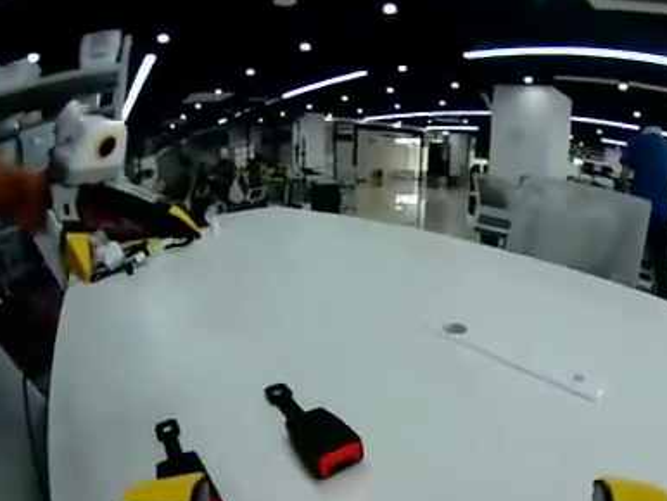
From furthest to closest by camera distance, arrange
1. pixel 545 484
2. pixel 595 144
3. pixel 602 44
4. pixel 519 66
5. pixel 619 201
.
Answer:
pixel 595 144, pixel 519 66, pixel 602 44, pixel 619 201, pixel 545 484

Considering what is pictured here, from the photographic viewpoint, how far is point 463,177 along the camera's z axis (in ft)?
18.403

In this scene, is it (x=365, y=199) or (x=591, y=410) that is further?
(x=365, y=199)

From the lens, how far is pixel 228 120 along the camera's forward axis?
20.853 ft

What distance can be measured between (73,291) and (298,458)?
0.873 m

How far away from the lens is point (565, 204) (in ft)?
3.187

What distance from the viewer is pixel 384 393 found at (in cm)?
39.7

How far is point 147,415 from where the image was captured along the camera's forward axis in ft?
1.176

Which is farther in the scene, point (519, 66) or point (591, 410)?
point (519, 66)

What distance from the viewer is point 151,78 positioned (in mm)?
4782

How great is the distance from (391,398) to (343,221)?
1134 millimetres

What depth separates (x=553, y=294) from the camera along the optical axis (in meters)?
0.701

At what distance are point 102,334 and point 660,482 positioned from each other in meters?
0.848

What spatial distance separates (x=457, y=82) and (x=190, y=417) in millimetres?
6429

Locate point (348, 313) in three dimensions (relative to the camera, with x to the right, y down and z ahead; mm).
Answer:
(25, 107, 618)

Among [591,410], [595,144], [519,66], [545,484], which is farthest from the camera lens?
[595,144]

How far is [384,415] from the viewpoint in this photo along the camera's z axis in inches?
13.98

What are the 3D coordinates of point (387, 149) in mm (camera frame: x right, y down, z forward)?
(890, -1780, 6159)

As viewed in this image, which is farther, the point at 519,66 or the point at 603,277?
the point at 519,66

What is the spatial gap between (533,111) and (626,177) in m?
2.830

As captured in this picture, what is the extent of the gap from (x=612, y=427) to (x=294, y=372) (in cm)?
40.1

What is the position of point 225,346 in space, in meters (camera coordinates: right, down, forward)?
(-0.164, 0.136, 0.517)

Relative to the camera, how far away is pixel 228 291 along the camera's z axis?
0.745 meters
